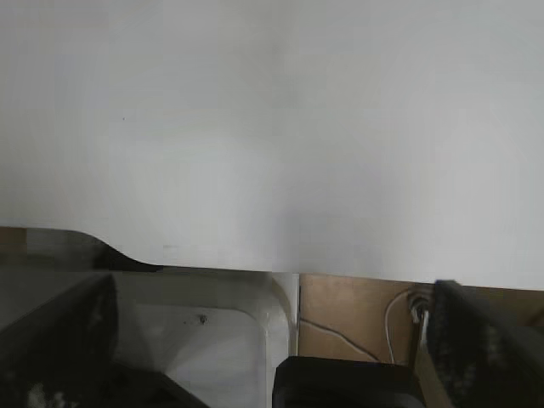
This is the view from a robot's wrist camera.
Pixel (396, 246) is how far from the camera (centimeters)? Roughly 28.4 cm.
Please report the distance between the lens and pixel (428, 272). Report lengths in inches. Roughly 11.3 in.
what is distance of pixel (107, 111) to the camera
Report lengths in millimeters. Roughly 281 mm.
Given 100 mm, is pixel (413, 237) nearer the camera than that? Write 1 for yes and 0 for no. 0
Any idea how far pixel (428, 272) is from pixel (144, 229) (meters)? Roughly 0.194 m.
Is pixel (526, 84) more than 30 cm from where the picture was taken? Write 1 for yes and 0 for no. 0
